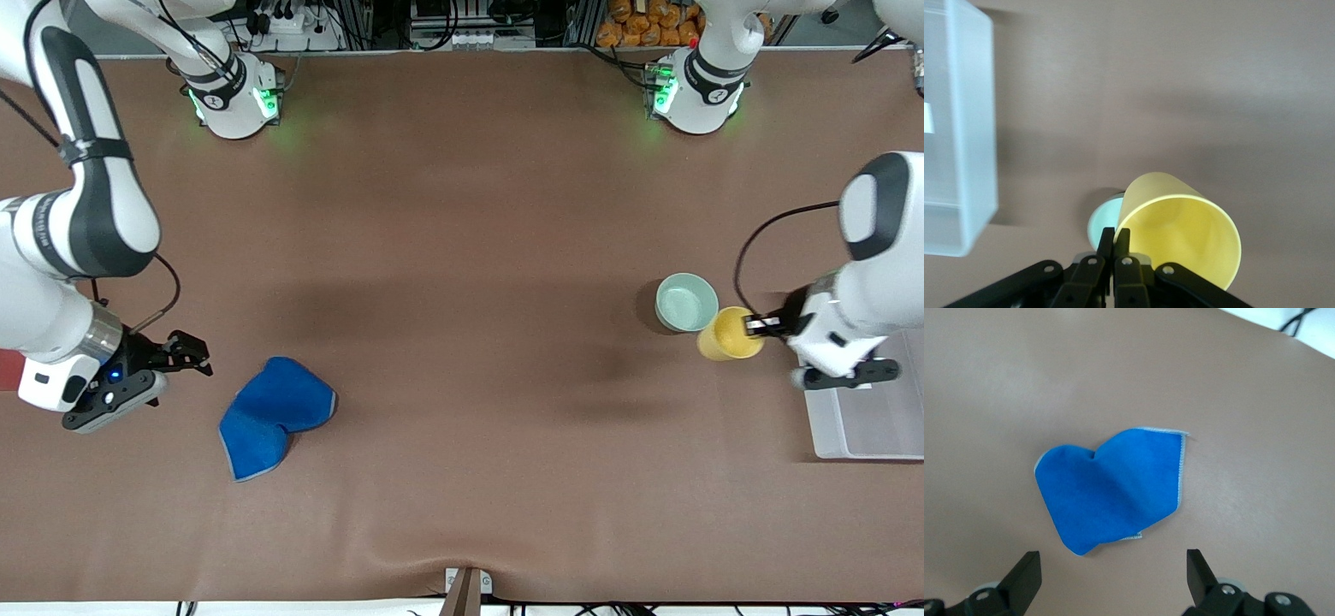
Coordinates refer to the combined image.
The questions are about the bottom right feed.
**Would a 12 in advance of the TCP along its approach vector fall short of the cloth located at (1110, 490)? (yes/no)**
no

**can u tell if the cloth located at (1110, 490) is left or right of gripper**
left

